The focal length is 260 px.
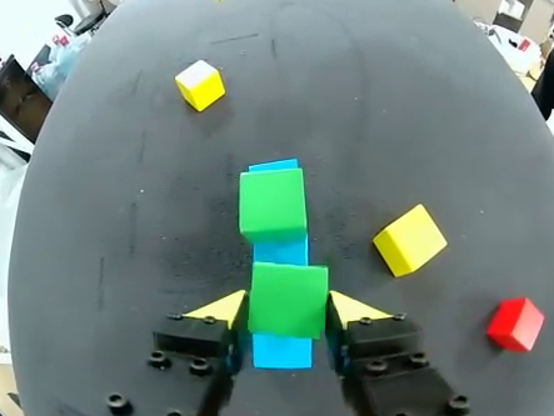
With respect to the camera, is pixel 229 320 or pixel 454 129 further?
pixel 454 129

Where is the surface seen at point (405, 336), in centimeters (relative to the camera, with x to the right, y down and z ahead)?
(4.0, 4.1, 6.9)

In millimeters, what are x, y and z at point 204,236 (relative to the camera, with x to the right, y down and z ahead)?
(-51, 20, 179)

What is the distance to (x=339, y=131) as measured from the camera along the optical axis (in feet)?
0.65

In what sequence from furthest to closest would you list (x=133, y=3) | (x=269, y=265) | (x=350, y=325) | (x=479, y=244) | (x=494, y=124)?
(x=133, y=3) → (x=494, y=124) → (x=479, y=244) → (x=269, y=265) → (x=350, y=325)

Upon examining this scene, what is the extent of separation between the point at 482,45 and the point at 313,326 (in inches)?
16.49

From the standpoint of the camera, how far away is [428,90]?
0.21 m

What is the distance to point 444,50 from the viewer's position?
23.1 cm

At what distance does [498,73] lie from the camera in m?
0.22

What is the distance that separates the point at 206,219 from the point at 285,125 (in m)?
0.10

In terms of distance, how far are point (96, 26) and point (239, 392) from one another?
2.40m

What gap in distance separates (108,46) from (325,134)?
389 mm

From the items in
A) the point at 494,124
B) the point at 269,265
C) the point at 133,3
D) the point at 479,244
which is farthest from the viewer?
the point at 133,3

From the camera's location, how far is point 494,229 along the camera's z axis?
6.21 inches

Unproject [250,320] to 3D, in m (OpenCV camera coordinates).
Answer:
(-0.011, 0.048, 0.105)

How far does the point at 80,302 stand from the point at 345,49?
35.3cm

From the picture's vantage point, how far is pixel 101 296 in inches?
6.60

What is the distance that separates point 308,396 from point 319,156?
0.17 meters

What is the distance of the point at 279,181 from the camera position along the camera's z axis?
0.401ft

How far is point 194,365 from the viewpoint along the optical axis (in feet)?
0.21

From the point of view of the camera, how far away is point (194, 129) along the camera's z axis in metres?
0.21

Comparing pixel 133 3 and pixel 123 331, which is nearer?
pixel 123 331

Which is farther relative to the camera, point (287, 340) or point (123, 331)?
point (123, 331)
